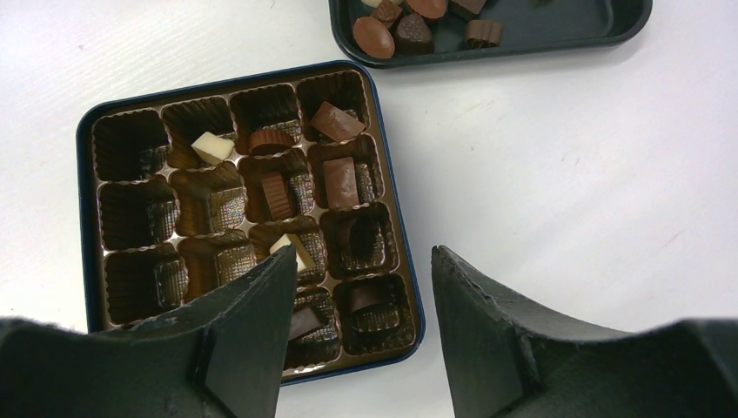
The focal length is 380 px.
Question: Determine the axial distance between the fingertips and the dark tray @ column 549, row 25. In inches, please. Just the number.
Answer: 8.7

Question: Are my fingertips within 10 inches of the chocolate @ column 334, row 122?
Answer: Yes

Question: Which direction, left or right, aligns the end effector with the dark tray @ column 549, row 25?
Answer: right

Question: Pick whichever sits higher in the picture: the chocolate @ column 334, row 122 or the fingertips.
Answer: The chocolate @ column 334, row 122

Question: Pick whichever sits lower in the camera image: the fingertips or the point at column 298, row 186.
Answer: The fingertips

